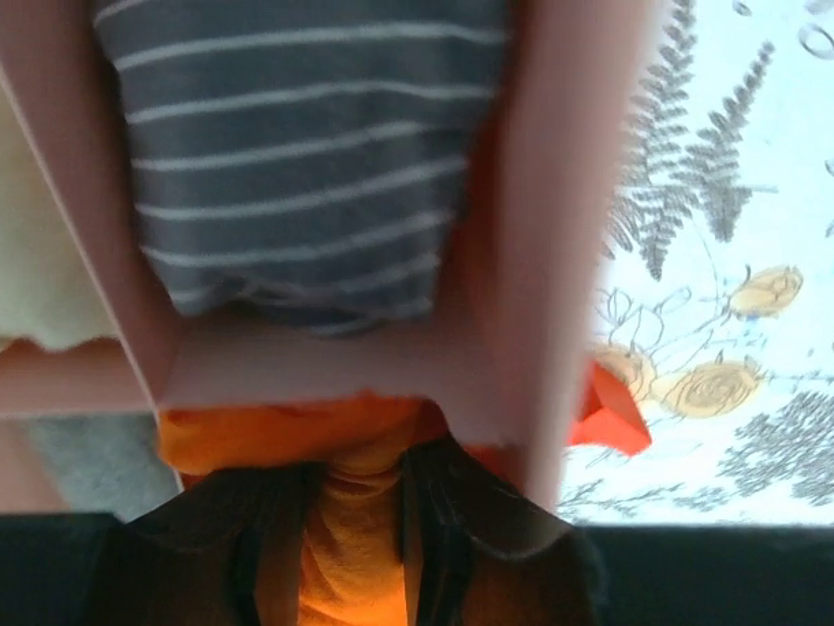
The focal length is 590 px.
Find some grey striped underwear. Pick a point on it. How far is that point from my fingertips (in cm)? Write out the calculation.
Where the fingertips would meet: at (359, 408), depth ≈ 14.9 cm
Grey striped underwear: at (306, 103), depth ≈ 6.9 cm
Ahead = object depth - fingertip depth = 6.9 - 14.9 = -8.0 cm
Right of the fingertips ≈ -0.5 cm
Down from the fingertips ≈ -4.6 cm
Total distance = sqrt(ahead^2 + right^2 + down^2) = sqrt((-8.0)^2 + (-0.5)^2 + (-4.6)^2) = 9.2 cm
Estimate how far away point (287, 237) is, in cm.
7.8
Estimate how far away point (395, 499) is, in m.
0.111
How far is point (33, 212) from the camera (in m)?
0.079
